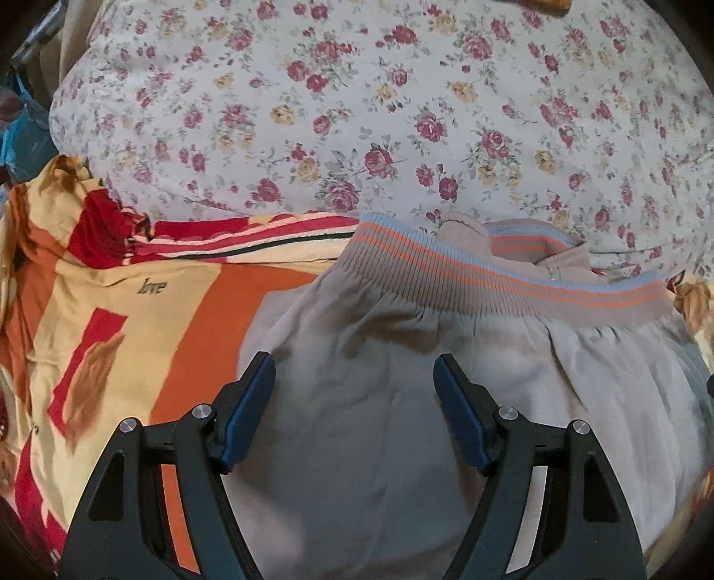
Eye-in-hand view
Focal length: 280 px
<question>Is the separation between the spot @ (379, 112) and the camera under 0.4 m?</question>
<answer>Yes.</answer>
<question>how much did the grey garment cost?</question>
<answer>Can't tell its price from a photo.</answer>
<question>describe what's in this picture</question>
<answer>Two black gripper fingers with blue pads are open over a grey garment with a ribbed, striped hem, lying on a colorful patterned cloth in front of a white floral-print fabric.</answer>
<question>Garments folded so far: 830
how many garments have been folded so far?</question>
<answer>830 garments have been folded so far.</answer>
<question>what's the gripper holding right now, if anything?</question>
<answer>Nothing, the jaws are open</answer>
